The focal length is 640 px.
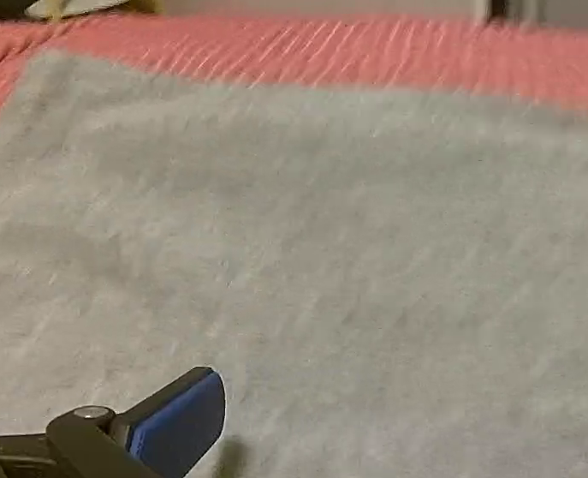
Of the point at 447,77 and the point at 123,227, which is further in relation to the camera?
the point at 447,77

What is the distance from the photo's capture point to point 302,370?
17.6 cm

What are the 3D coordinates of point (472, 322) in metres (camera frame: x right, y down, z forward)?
(0.052, 0.025, 0.181)

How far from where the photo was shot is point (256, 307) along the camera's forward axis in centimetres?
19.9

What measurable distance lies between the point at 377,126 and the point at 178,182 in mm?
85

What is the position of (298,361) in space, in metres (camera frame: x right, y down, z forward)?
(0.001, 0.034, 0.178)

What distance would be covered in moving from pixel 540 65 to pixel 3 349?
355mm

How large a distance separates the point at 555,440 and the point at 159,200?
17.4 centimetres

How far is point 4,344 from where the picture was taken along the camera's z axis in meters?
0.199

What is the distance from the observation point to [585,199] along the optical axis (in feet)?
0.711

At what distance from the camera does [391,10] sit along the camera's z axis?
6.054ft

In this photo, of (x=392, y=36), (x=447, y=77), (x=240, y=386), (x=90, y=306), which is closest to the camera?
(x=240, y=386)

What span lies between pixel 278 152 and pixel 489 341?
12.5 cm

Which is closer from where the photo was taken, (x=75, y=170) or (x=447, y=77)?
(x=75, y=170)

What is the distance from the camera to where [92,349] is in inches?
7.60

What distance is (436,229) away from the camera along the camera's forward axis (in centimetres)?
21.6

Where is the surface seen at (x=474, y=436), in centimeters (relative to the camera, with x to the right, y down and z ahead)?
(4.3, 4.9, 14.9)

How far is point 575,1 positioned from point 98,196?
1.282 metres

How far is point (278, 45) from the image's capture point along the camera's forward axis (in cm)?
46.3

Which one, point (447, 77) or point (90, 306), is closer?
point (90, 306)

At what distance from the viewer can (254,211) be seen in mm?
238

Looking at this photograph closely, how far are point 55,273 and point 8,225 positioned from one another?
0.159 feet

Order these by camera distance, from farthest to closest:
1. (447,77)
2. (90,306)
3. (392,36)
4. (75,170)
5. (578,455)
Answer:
(392,36) > (447,77) > (75,170) > (90,306) > (578,455)
